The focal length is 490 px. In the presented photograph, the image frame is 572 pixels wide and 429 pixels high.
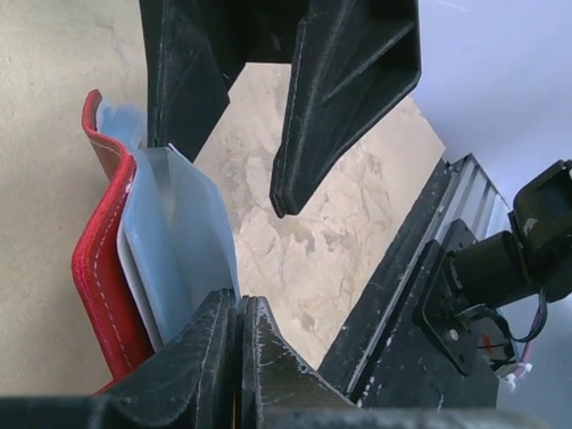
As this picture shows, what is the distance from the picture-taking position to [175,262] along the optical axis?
0.136 meters

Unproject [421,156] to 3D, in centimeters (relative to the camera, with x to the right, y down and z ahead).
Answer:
(16.4, -7.0, 60.2)

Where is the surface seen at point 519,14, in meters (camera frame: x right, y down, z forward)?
(0.288, -0.248, 0.618)

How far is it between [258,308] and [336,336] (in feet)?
0.723

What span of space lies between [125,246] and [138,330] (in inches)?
0.82

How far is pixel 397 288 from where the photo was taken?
41.9cm

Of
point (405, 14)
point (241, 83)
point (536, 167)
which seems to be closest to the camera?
point (405, 14)

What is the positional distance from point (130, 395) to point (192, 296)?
0.211 ft

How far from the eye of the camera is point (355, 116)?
180 millimetres

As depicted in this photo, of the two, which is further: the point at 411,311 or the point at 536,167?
the point at 536,167

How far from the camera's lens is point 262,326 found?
11.2 centimetres

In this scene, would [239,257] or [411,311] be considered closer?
[239,257]

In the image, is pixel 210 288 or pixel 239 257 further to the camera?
pixel 239 257

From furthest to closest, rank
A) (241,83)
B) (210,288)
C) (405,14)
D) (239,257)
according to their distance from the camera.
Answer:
(241,83) > (239,257) > (405,14) > (210,288)

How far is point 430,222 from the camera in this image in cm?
53.0

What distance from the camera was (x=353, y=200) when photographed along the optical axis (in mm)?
434

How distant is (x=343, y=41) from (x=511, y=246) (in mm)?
332

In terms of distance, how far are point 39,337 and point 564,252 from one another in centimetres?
37.2

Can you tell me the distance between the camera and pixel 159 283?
11.9cm

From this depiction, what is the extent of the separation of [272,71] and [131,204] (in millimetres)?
343

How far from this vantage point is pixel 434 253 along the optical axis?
1.614 ft

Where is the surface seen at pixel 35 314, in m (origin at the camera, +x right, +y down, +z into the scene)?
(-0.105, 0.042, 0.200)

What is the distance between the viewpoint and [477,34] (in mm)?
648
